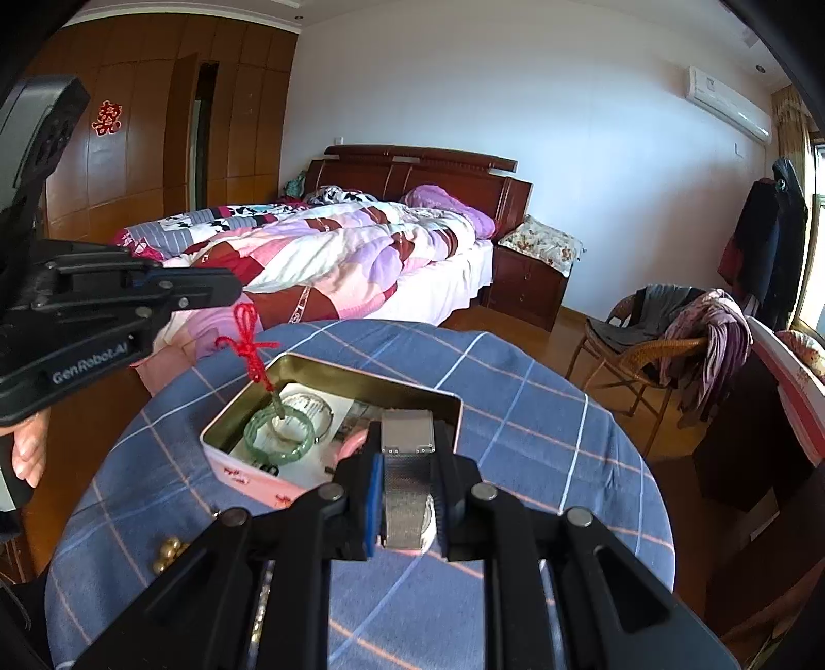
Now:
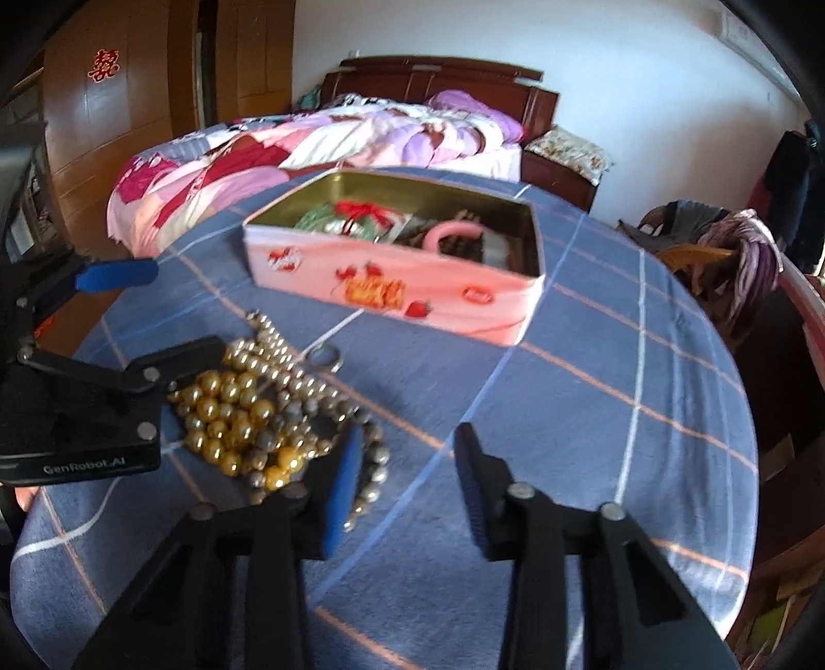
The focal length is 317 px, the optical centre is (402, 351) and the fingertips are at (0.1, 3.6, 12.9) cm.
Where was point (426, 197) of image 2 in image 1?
[365, 384]
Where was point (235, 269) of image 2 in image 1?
[200, 458]
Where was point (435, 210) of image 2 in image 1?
[374, 395]
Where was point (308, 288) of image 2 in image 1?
[257, 496]
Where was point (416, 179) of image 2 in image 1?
[354, 370]
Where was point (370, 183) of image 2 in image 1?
[316, 365]
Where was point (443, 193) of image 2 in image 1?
[379, 383]
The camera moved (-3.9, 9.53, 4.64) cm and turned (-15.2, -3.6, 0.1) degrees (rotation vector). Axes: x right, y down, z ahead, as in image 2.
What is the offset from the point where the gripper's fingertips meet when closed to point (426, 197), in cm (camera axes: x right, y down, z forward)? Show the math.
Match in image 1: (365, 384)
Lens distortion: too large to triangulate
Depth by eye ≈ 27.3 cm
Right of the camera ≈ 2.2 cm
Down from the camera ≈ -14.6 cm
Offset = (right, down, depth) - fingertips = (2.2, -14.6, 27.3) - (0.1, 3.6, 12.9) = (2.1, -18.2, 14.4) cm
Would the fingertips close on that exact spot? no
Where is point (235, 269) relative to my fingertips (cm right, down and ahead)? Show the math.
Match in image 1: (200, 458)
Lens distortion: too large to triangulate
Depth by eye ≈ 21.6 cm
Right of the camera ≈ -13.0 cm
Down from the camera ≈ -6.4 cm
Offset = (right, down, depth) - fingertips = (-13.0, -6.4, 21.6) - (0.1, 3.6, 12.9) = (-13.1, -10.0, 8.7) cm
Would the fingertips close on that exact spot? no
